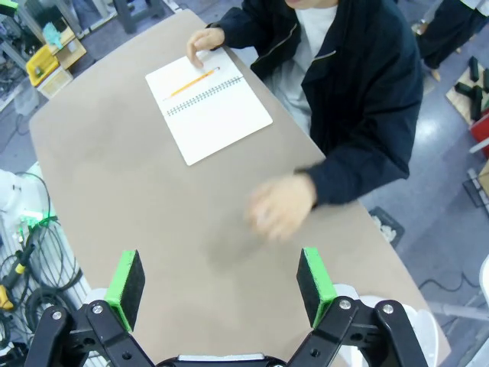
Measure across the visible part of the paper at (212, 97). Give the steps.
Physical size ≈ 20.8 cm
Opposite edges: (166, 121), (245, 81)
Apparent size = √((245 − 166)² + (121 − 81)²) = 89 px
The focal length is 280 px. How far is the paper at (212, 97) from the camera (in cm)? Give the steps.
Depth = focal length × physical size / apparent size = 280 × 20.8 / 89 = 65.4 cm
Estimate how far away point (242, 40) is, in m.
0.659
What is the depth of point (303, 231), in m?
0.550
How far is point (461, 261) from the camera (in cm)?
133.0
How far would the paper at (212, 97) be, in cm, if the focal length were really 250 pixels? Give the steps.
Depth = focal length × physical size / apparent size = 250 × 20.8 / 89 = 58.4 cm
